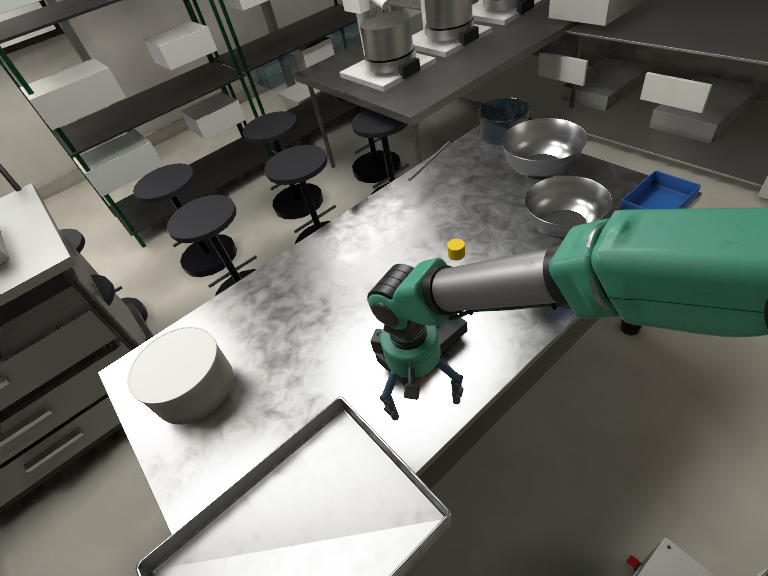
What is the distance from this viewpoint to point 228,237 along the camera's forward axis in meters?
3.183

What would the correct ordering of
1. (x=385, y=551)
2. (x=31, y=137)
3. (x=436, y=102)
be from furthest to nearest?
(x=31, y=137) > (x=436, y=102) > (x=385, y=551)

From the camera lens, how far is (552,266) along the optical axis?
0.438m

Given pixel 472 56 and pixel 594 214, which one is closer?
pixel 594 214

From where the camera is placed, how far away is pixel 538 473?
1819 millimetres

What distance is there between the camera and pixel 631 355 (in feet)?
6.888

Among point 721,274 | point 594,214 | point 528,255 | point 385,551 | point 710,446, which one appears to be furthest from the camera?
point 710,446

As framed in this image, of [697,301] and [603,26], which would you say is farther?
[603,26]

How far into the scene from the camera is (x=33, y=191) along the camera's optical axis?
2096 millimetres

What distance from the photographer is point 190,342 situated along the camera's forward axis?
1365 mm

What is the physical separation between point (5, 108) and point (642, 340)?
485.5cm

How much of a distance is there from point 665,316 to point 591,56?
4410 millimetres

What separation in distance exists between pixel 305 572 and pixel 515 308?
32.70 inches

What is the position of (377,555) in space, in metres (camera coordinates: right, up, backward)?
(-0.014, -0.591, -1.009)

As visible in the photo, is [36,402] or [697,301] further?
[36,402]

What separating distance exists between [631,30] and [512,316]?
244.2 centimetres

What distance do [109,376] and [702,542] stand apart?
2093 millimetres

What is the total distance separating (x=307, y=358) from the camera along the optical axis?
4.671 ft

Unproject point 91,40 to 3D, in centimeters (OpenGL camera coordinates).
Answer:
(-246.0, 208.2, -383.9)

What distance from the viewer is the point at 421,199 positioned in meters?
1.882

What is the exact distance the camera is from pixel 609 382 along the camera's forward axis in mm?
2029

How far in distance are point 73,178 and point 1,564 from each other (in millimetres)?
3391

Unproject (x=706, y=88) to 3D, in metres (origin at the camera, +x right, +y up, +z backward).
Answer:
(1.785, 1.104, -2.526)
